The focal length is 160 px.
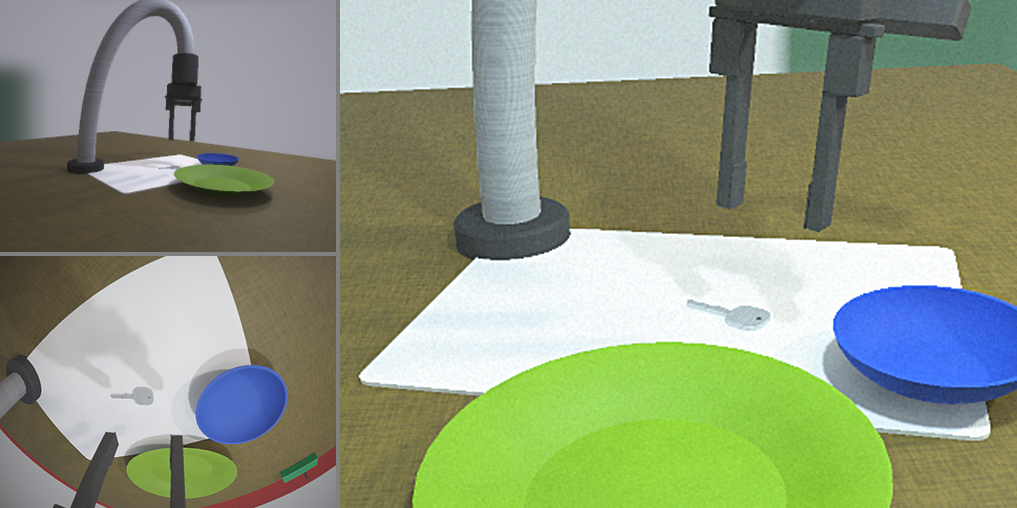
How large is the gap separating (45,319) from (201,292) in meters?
0.20

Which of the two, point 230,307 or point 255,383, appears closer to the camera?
point 230,307

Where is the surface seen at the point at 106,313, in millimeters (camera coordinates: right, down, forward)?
(-68, -75, 156)

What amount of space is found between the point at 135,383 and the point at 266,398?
0.556 feet

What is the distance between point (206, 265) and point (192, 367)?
0.11 m

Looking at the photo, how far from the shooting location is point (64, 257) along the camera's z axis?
0.12 metres

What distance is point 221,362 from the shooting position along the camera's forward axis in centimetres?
17.1

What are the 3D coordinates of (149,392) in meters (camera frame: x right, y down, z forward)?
(-0.023, 0.013, 0.195)

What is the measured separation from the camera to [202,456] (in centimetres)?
24.2

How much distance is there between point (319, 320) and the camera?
0.419ft

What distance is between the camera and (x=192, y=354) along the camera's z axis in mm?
171

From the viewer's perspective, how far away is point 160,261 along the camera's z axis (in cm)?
12.7

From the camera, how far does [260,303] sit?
136mm

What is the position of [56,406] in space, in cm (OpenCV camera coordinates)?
(-19.6, 4.0, 23.2)

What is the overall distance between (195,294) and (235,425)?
0.17 m

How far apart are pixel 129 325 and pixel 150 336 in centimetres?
2.6

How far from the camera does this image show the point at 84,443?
0.891 ft

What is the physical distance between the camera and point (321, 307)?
0.389 feet

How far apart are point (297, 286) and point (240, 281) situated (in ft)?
0.24
